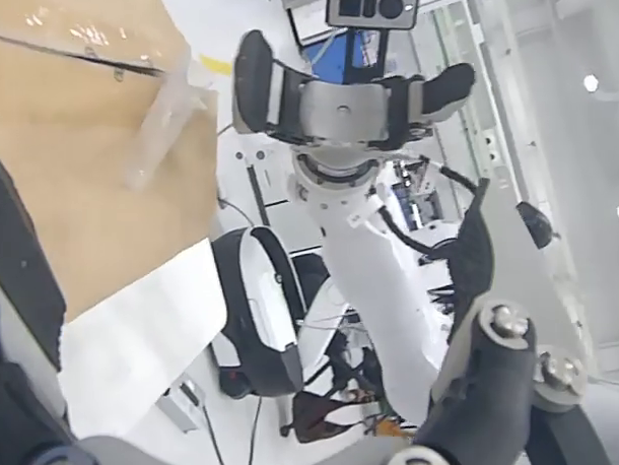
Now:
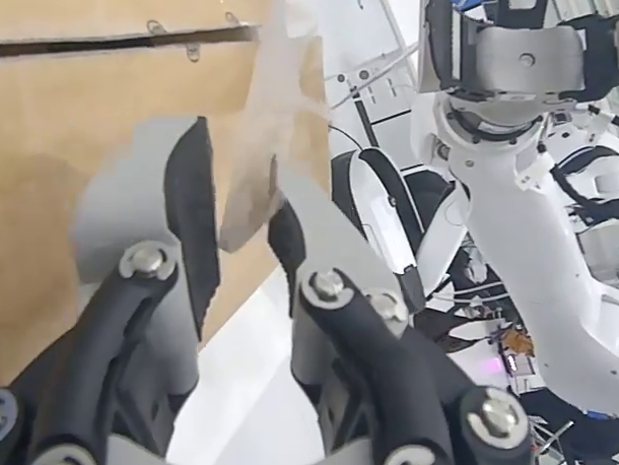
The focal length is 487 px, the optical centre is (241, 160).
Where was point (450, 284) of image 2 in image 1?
[328, 368]
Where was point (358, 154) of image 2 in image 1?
[250, 231]
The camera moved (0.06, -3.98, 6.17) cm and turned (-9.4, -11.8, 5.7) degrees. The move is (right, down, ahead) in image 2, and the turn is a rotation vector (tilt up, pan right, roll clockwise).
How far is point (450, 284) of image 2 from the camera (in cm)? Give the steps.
In image 1: (328, 368)
Lens distortion: small
Corrected for the turn = (328, 368) rotated by (9.4, 11.8, -5.7) degrees = (446, 274)
Disparity in y = 274 − 284 = -10 px
Pixels from centre = 274 − 160 = 114 px
Depth = (focal length × move down − pixels from centre × move ahead) ÷ disparity = (487 × (-3.98) − 114 × 6.17) ÷ (-10) = (-1938.26 − 703.38) ÷ (-10) = -2641.64 ÷ (-10) = 264.2 cm
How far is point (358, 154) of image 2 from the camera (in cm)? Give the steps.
In image 1: (250, 231)
Lens distortion: small
Corrected for the turn = (250, 231) rotated by (9.4, 11.8, -5.7) degrees = (355, 145)
Disparity in y = 145 − 154 = -9 px, too small to triangulate
Depth ≈ 205.9 cm
